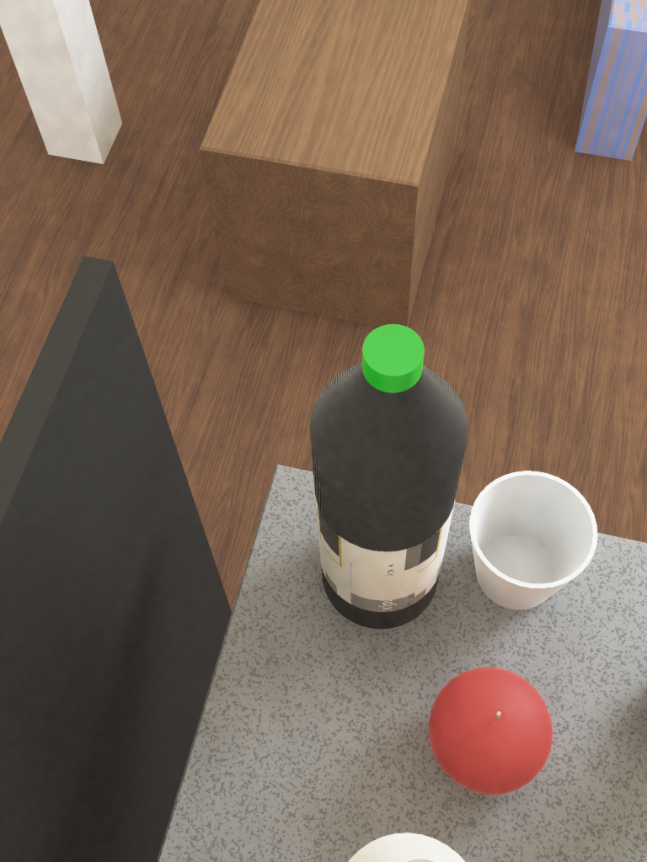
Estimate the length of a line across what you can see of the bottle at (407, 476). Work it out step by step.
True size: about 8.3 cm
Edge pixels: (313, 476), (459, 476)
Size in pixels = 459 - 313 = 146 px
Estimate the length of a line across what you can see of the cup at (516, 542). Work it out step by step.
True size: about 9.2 cm
Edge pixels: (476, 574), (580, 493)
Size in pixels = sqrt((580 - 476)^2 + (574 - 493)^2) = 132 px
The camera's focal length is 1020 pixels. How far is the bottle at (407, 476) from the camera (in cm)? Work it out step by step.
Depth = focal length * true size / size in pixels = 1020 * 8.3 / 146 = 58.0 cm
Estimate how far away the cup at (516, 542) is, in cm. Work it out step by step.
Depth = focal length * true size / size in pixels = 1020 * 9.2 / 132 = 71.1 cm
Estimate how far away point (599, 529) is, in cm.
166.3
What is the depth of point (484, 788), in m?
0.65
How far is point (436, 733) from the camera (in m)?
0.66
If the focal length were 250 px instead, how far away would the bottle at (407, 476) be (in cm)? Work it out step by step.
Depth = focal length * true size / size in pixels = 250 * 8.3 / 146 = 14.2 cm
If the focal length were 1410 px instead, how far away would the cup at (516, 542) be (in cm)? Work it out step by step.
Depth = focal length * true size / size in pixels = 1410 * 9.2 / 132 = 98.3 cm
